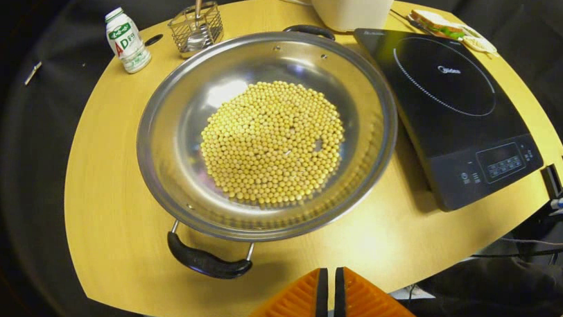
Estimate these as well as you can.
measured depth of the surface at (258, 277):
205 mm
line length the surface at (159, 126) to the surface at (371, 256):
291 mm
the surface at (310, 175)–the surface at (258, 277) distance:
137 mm
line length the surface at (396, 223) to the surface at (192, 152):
255 mm
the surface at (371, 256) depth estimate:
203 mm
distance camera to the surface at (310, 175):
229 mm
